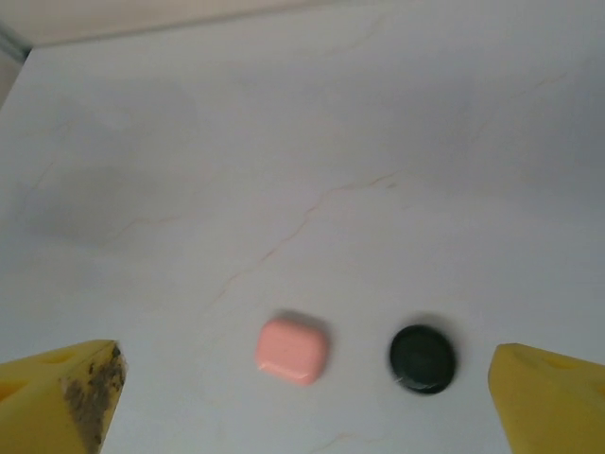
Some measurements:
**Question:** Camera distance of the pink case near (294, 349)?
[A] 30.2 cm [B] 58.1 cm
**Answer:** A

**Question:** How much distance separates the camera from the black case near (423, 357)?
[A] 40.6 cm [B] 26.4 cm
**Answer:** B

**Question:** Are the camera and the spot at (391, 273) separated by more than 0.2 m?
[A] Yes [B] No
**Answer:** A

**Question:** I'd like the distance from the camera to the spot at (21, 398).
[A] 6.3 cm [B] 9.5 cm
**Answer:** A

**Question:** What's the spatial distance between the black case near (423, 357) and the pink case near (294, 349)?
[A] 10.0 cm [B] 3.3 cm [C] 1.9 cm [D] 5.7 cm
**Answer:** A

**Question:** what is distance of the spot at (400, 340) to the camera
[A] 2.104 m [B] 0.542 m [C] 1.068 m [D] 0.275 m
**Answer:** D

